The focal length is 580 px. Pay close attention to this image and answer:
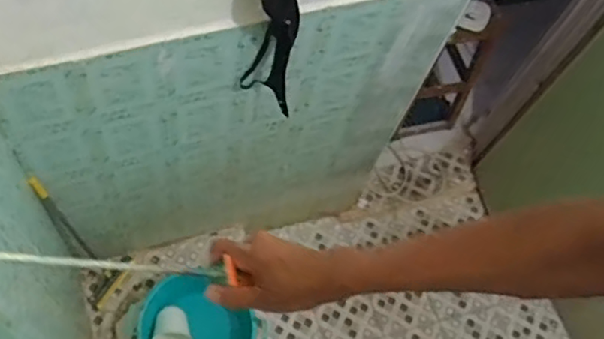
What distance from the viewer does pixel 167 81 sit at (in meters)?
1.365

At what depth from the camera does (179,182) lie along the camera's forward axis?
1.862 m

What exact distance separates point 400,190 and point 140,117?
5.315 ft

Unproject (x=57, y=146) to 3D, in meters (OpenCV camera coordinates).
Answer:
(-0.643, -0.060, 1.433)

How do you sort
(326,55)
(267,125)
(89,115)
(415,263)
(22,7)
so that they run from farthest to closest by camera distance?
(267,125) > (326,55) > (89,115) > (22,7) > (415,263)

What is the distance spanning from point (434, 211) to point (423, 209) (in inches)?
1.99

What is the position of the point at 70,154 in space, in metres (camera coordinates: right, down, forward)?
(-0.627, -0.042, 1.485)

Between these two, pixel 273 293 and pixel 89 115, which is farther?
pixel 89 115

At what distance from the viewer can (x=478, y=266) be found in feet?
1.623

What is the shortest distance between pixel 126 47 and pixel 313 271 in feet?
2.817

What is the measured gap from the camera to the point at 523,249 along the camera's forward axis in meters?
0.483

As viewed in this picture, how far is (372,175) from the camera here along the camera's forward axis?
277.2cm

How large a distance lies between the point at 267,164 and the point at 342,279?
1.432 meters

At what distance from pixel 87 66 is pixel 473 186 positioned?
2110 mm

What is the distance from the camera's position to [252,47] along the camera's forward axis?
1.353 m

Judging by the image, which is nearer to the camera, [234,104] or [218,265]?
[218,265]

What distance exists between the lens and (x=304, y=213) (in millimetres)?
2604

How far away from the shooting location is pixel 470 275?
0.499 metres

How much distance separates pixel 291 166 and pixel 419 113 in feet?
3.431

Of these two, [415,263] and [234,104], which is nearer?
[415,263]

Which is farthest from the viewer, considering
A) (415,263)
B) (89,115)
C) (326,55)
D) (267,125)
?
(267,125)

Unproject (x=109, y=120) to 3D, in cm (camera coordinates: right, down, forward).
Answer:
(-50.2, -12.8, 142.9)

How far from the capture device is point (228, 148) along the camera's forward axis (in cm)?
177.9
